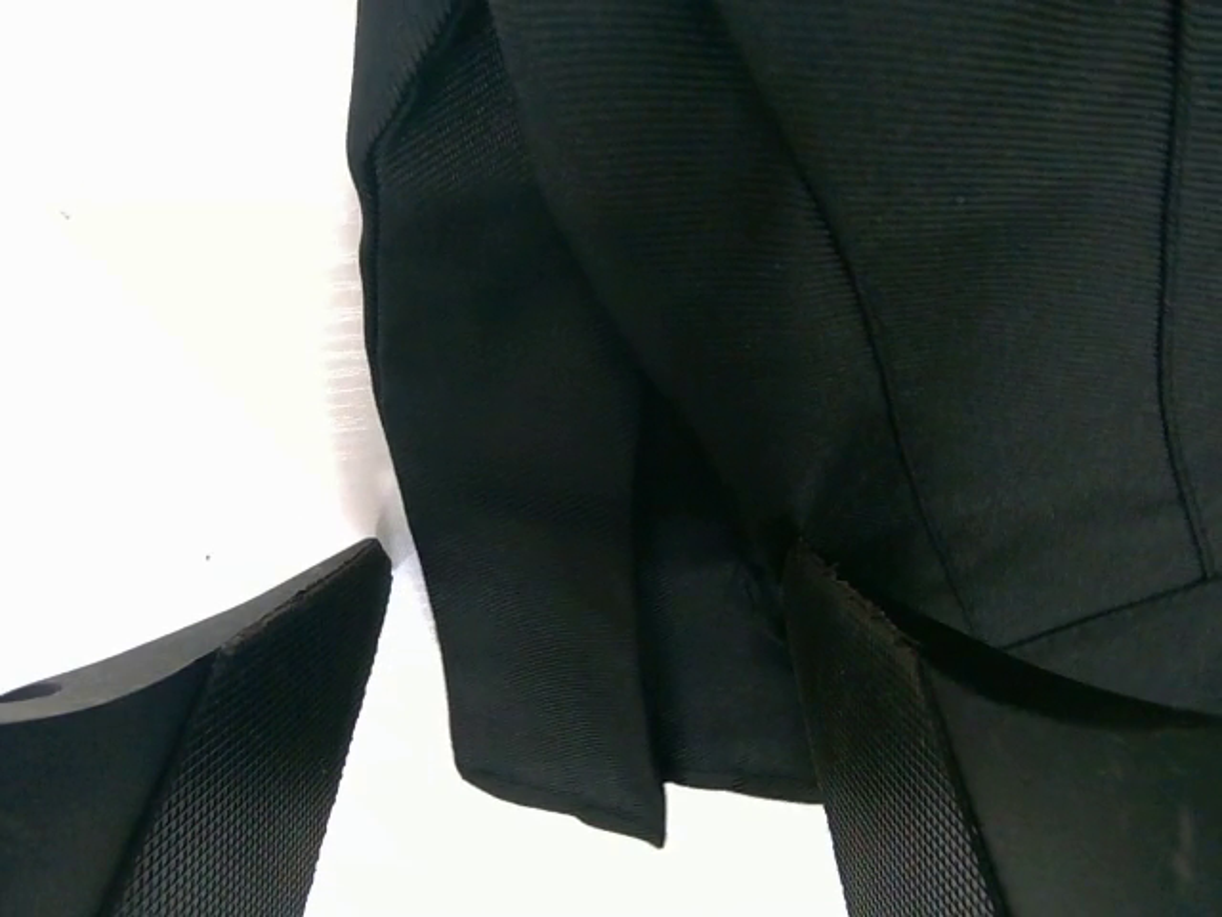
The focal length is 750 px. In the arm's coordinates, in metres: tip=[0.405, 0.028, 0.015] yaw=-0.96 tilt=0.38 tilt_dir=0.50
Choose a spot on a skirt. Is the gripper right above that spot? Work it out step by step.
Skirt: at (554, 631)
Where the gripper would land: (580, 549)
Offset right in the picture: about -0.006 m
Offset up in the picture: about -0.012 m
Picture right, in the arm's axes = (cos(yaw), sin(yaw)) = (cos(-0.96), sin(-0.96)) = (0.574, -0.819)
Picture up, in the arm's axes = (-sin(yaw), cos(yaw)) = (0.819, 0.574)
Move = offset right * picture right + offset up * picture up = -0.006 * (0.574, -0.819) + (-0.012) * (0.819, 0.574) = (-0.013, -0.002) m
New position = tip + move = (0.405, 0.028) + (-0.013, -0.002) = (0.392, 0.026) m
Distance to move = sqrt((-0.013)^2 + (-0.002)^2) = 0.013 m
Lined up (within 0.02 m)? 0.013 < 0.02, so yes
